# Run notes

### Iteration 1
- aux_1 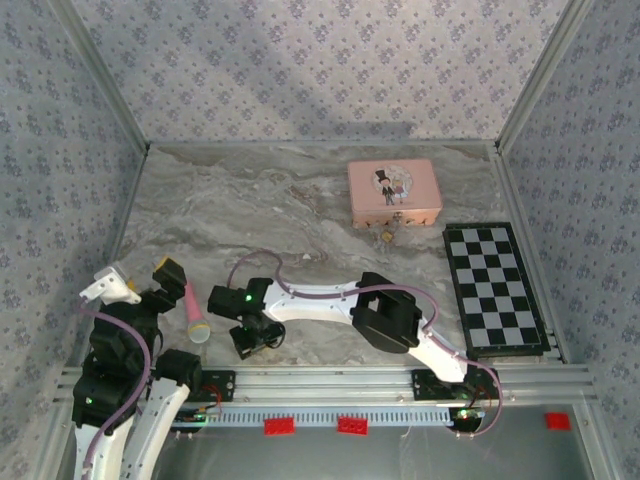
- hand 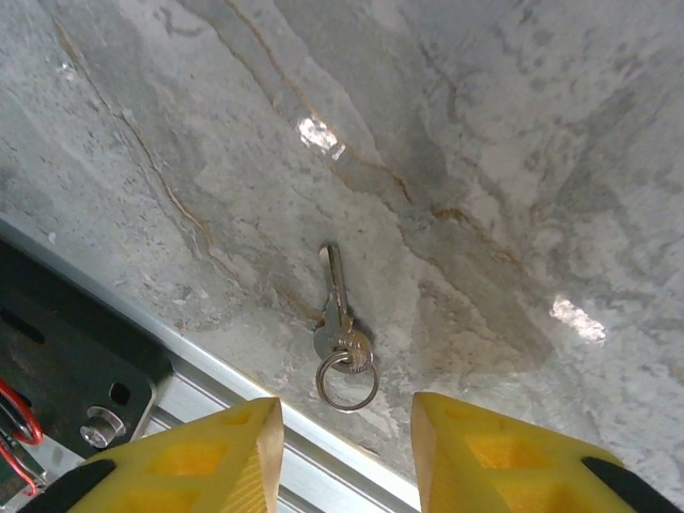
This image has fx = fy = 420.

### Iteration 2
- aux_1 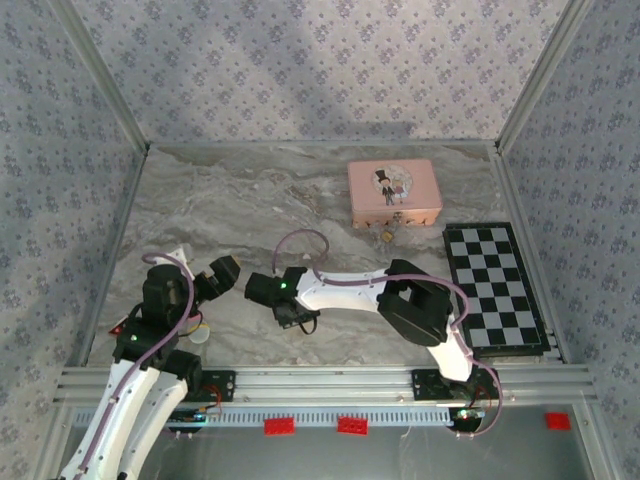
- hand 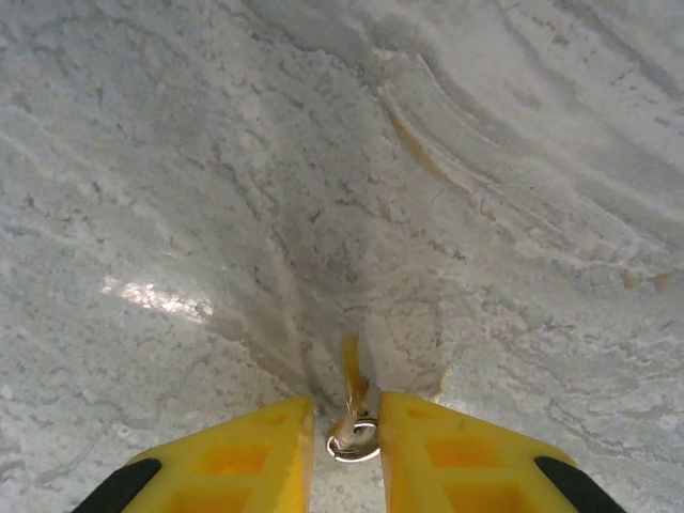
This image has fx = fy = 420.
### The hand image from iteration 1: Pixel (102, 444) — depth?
The depth is 13.6 centimetres.

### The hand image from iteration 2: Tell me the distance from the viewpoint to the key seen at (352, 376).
Estimated at 9.7 centimetres.

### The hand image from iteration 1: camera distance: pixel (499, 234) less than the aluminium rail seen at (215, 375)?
Yes

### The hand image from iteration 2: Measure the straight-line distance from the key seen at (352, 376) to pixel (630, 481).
~8.0 centimetres

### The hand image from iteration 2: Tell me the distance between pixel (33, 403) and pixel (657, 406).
Roughly 15.0 centimetres in a straight line.

